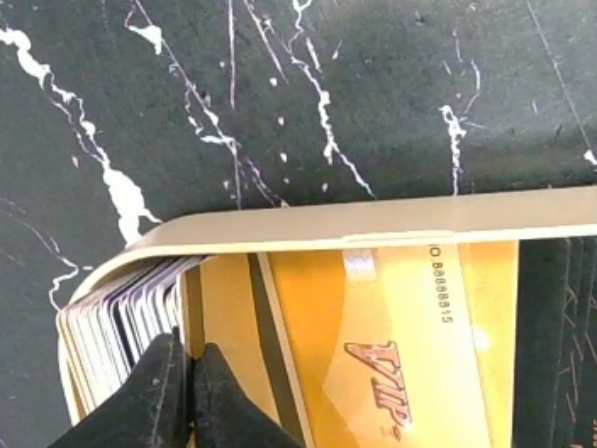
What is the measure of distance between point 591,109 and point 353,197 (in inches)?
2.53

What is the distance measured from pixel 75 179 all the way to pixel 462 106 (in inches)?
4.67

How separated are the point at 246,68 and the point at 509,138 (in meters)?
0.074

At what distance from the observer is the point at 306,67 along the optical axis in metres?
0.192

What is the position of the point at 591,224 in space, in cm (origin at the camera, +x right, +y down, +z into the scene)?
(5.8, 0.0, 14.3)

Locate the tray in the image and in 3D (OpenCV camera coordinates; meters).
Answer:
(429, 216), at (0.030, -0.002, 0.164)

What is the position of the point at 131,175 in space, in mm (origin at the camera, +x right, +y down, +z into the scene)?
(-53, -15, 208)

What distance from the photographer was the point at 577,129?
18.7cm

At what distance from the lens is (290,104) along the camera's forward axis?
195 millimetres

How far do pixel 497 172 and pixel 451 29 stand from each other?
0.040 m

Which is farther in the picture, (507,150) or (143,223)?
(143,223)

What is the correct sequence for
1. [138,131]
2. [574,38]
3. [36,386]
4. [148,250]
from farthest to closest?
[36,386] > [138,131] > [574,38] > [148,250]

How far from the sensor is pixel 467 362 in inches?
7.32

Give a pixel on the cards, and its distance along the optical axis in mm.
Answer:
(124, 323), 140 mm

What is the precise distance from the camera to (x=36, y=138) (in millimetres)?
208

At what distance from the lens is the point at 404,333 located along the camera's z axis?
0.617 ft

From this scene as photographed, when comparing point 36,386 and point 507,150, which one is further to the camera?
point 36,386

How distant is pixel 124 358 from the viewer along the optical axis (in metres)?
0.143

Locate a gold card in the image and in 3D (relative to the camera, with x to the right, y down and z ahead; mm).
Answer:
[379,365], at (22, 40, 192)

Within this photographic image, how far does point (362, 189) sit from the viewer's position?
0.654 ft
